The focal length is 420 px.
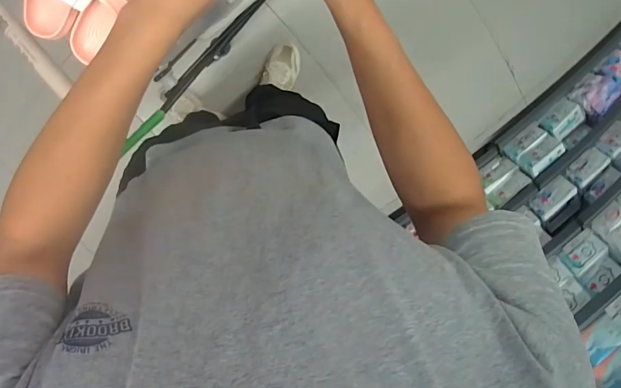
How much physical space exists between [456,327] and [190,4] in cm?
29.4

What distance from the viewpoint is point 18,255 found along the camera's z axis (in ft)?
0.841

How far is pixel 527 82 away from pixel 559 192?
489 mm

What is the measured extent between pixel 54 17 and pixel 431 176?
0.429m

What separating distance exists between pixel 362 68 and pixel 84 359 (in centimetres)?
31.7

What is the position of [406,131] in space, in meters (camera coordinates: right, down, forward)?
(0.087, -0.054, 0.362)

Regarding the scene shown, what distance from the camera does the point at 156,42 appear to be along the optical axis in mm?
287

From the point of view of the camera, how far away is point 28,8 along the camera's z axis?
1.177 ft

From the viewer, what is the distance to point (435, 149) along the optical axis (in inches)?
14.35

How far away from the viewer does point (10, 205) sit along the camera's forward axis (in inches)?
10.14

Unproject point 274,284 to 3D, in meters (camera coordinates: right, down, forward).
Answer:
(-0.021, 0.054, 0.247)

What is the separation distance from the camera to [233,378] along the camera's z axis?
19.8 centimetres

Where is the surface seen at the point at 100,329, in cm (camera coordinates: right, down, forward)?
(-11.8, 8.0, 20.9)

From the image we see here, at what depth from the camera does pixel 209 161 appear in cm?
39.6

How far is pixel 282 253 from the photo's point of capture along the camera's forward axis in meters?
0.271

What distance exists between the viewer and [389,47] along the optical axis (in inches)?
13.54
